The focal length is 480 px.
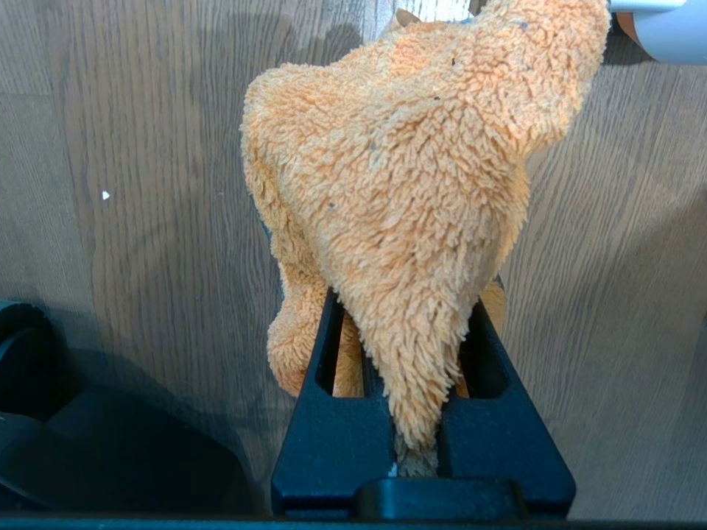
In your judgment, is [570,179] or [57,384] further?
[57,384]

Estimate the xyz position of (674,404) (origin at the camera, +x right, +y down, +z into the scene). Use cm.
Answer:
(36.1, 15.7, 52.4)

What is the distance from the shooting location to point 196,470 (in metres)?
0.467

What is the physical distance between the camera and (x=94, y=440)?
0.387m

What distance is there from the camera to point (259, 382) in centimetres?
50.2

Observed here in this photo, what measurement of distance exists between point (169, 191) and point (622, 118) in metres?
0.396

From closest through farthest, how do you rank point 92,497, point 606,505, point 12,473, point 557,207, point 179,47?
point 12,473 → point 92,497 → point 179,47 → point 557,207 → point 606,505

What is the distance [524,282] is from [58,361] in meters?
0.486

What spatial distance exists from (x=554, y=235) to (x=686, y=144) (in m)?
0.133

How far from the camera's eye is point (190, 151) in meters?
0.402

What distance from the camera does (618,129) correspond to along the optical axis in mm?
396

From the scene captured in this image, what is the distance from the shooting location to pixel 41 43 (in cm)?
36.7

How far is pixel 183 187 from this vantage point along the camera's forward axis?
1.361ft

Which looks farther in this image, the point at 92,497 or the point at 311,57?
the point at 311,57

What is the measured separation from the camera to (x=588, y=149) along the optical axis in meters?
0.402

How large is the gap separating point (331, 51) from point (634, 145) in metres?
0.271

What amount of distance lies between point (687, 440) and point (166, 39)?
2.264 ft

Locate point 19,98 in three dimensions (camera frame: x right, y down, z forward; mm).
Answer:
(-279, -139, 385)

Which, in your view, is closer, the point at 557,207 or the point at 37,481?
the point at 37,481

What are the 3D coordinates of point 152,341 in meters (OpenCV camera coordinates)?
(-0.208, 0.078, 0.481)

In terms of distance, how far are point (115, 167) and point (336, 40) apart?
0.717ft

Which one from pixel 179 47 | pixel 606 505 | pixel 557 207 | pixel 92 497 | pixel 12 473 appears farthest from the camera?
pixel 606 505

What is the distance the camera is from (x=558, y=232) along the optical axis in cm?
43.4
